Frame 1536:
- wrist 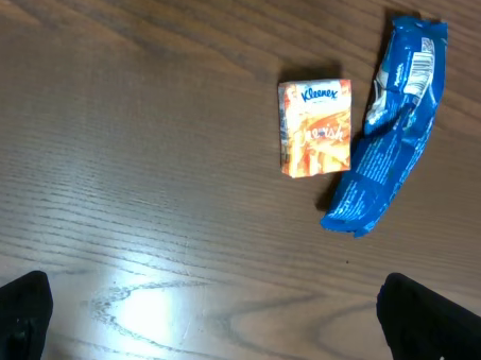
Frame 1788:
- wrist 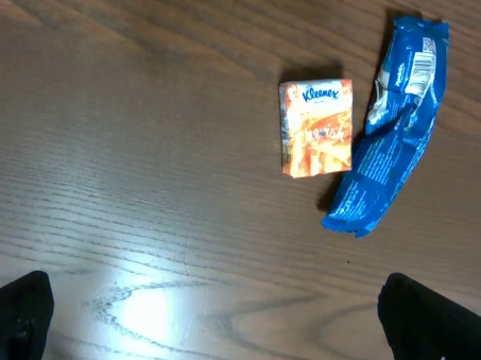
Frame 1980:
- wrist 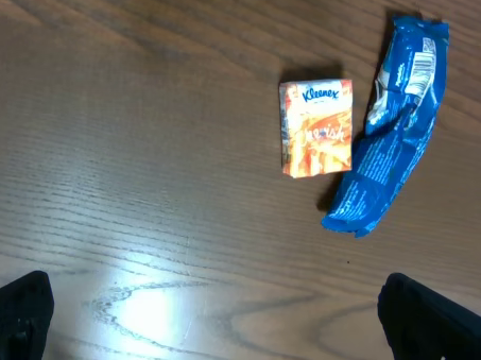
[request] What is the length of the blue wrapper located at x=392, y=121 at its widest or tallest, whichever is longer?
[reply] 19.2 centimetres
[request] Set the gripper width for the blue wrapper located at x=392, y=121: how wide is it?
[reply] 5.4 centimetres
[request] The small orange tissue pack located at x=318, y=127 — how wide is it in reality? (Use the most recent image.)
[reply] 5.7 centimetres
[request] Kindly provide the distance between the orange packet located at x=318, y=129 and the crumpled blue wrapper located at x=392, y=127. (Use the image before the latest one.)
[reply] 6.9 centimetres
